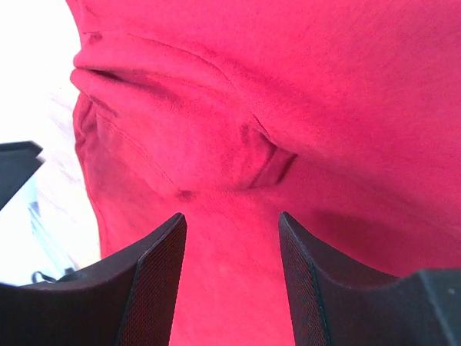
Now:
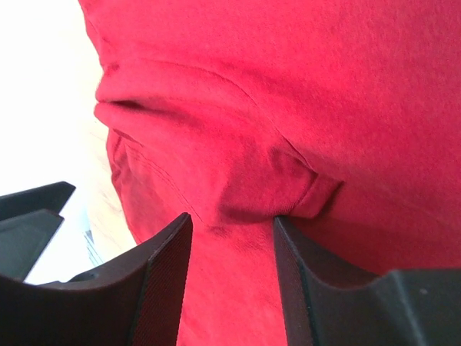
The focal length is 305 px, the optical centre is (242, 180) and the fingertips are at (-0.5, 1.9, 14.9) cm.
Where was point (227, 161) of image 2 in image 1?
[202, 133]
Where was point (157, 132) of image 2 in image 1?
[137, 103]
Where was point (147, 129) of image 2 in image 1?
[127, 100]
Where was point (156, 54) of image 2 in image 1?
[143, 32]
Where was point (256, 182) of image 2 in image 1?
[226, 153]
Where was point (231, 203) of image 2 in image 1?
[200, 169]
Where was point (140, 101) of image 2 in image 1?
[120, 72]
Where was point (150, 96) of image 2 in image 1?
[135, 69]
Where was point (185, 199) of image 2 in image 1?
[157, 165]
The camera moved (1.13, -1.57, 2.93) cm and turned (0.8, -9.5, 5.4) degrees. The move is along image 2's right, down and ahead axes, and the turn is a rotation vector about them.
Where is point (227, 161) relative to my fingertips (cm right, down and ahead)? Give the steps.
Same point in image 1: (202, 133)
Lens distortion: small
Corrected for the turn = (202, 133) rotated by (-0.8, 9.5, -5.4) degrees = (249, 139)
Disparity in x = 249 − 227 = 22 px
Pixels from centre = 249 − 242 = 7 px
Depth = (focal length × move right − pixels from centre × move ahead) ÷ disparity = (305 × 1.13 − 7 × 2.93) ÷ 22 = (344.65 − 20.51) ÷ 22 = 324.14 ÷ 22 = 14.7 cm
Right of the camera = (x − centre x) × depth ÷ focal length = (227 − 242) × 14.7 ÷ 305 = -0.7 cm
Down from the camera = (y − centre y) × depth ÷ focal length = (161 − 180) × 14.7 ÷ 305 = -0.9 cm
From the fingertips = (right, down, depth) − fingertips = (-0.7, -0.9, 14.7) − (-0.5, 1.9, 14.9) = (-0.2, -2.8, -0.2) cm
Between the fingers? no
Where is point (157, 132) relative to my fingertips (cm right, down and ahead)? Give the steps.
Same point in image 1: (137, 103)
Lens distortion: small
Corrected for the turn = (137, 103) rotated by (-0.8, 9.5, -5.4) degrees = (185, 118)
Disparity in x = 185 − 157 = 28 px
Pixels from centre = 185 − 242 = -57 px
Depth = (focal length × move right − pixels from centre × move ahead) ÷ disparity = (305 × 1.13 − (-57) × 2.93) ÷ 28 = (344.65 − (-167.01)) ÷ 28 = 511.66 ÷ 28 = 18.3 cm
Right of the camera = (x − centre x) × depth ÷ focal length = (157 − 242) × 18.3 ÷ 305 = -5.1 cm
Down from the camera = (y − centre y) × depth ÷ focal length = (132 − 180) × 18.3 ÷ 305 = -2.9 cm
From the fingertips = (right, down, depth) − fingertips = (-5.1, -2.9, 18.3) − (-0.5, 1.9, 14.9) = (-4.6, -4.8, 3.4) cm
Between the fingers? no
